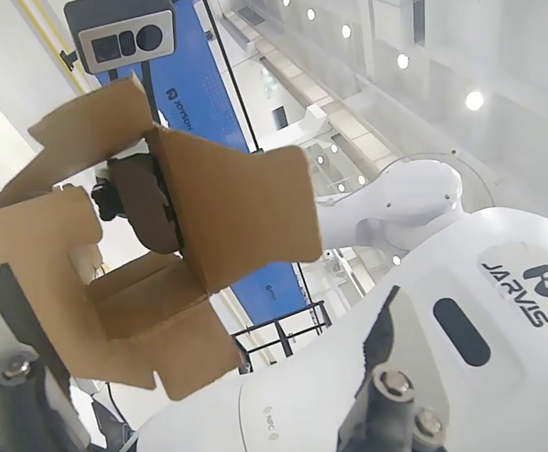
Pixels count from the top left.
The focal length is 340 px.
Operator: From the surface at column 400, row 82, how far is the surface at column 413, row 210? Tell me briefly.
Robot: Just about 5.42 m.
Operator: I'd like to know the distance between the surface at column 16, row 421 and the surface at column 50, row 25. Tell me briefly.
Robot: Straight line: 3.18 m.
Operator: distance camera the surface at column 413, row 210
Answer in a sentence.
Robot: The camera is 0.49 m from the surface at column 413, row 210.
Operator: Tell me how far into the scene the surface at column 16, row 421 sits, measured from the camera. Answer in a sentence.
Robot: I'd estimate 0.06 m.
